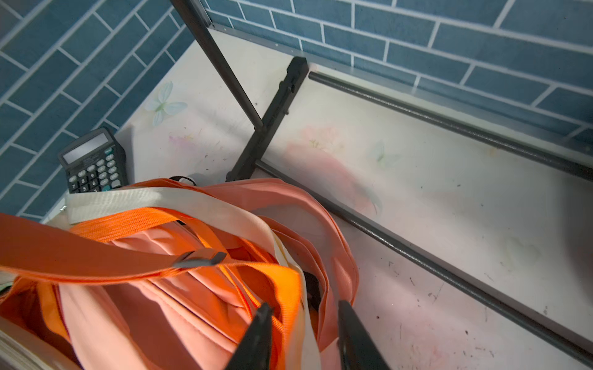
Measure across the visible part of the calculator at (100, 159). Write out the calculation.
Real size ≈ 12.3 cm
Edge pixels: (65, 171), (124, 152)
Apparent size = √((124 − 65)² + (171 − 152)²) = 62 px
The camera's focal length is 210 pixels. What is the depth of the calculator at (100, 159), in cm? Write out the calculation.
Depth = focal length × real size / apparent size = 210 × 12.3 / 62 = 41.7 cm
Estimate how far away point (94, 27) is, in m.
0.407
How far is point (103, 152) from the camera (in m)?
0.416
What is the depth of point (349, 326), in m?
0.076
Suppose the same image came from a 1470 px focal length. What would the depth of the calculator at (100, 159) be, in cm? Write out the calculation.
Depth = focal length × real size / apparent size = 1470 × 12.3 / 62 = 291.6 cm
